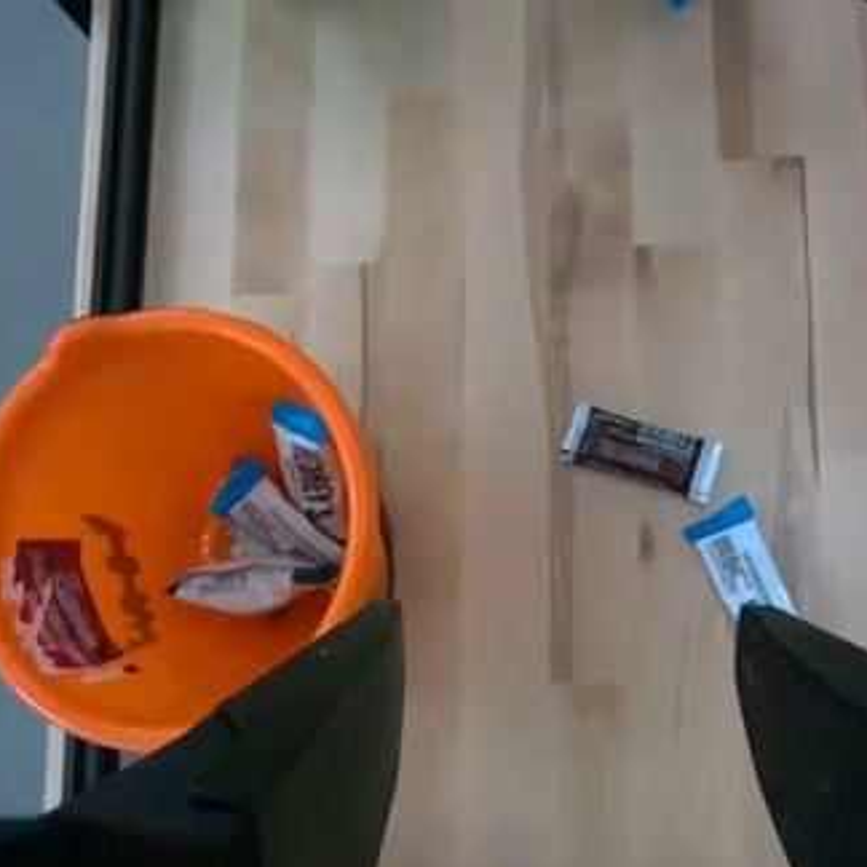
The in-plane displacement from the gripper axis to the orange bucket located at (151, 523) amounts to 7.2 inches left and 4.2 inches down.
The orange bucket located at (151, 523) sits 14.5 inches from the gripper's fingertips.
